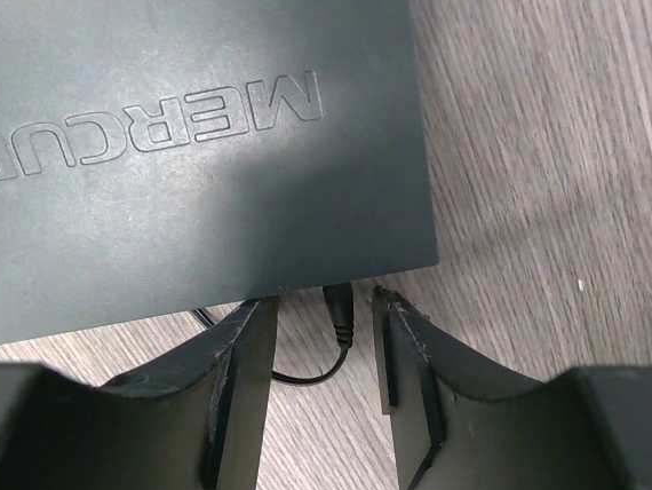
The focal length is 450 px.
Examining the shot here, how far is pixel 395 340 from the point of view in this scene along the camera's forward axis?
106 millimetres

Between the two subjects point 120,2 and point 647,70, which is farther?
point 647,70

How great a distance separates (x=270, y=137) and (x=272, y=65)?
0.017m

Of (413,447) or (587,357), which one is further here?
(587,357)

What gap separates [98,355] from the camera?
0.162m

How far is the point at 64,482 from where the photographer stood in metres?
0.038

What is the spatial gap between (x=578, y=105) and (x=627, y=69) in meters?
0.017

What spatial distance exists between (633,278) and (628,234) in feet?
0.057

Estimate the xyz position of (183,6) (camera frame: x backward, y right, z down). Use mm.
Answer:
(-102, -32, -54)

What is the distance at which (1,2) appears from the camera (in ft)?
0.334

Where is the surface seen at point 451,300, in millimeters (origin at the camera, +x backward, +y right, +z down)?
(-156, 44, 19)

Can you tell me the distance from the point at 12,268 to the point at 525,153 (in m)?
0.154

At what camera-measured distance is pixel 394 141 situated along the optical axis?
11.3cm

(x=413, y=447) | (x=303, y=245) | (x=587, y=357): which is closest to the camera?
(x=413, y=447)

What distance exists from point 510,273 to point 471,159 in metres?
0.043

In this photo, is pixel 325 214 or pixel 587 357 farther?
pixel 587 357

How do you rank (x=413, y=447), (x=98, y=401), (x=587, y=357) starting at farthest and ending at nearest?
(x=587, y=357), (x=413, y=447), (x=98, y=401)

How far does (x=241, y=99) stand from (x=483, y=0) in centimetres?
7.4

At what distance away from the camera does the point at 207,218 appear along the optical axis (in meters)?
0.119

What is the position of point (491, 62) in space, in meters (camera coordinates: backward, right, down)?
(-0.130, 0.049, -0.054)

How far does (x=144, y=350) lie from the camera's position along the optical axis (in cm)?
16.2

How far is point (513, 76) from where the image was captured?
0.431ft

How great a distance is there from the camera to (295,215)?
0.389 ft
